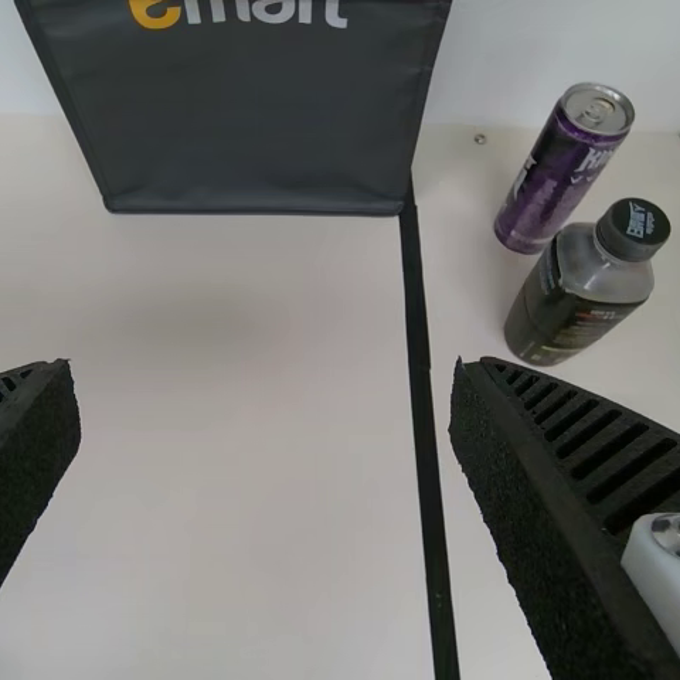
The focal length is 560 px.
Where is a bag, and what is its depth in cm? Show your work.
Position in the image: (252, 119)
Edges: (63, 108), (422, 108)
Span in the image = 422 - 63 = 359 px
Actual span ≈ 28.9 cm
Depth = focal length × actual span / span in the image = 560 × 28.9 / 359 = 45.1 cm
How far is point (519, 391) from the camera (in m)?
0.101
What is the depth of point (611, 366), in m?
0.486
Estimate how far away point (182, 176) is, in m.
0.516
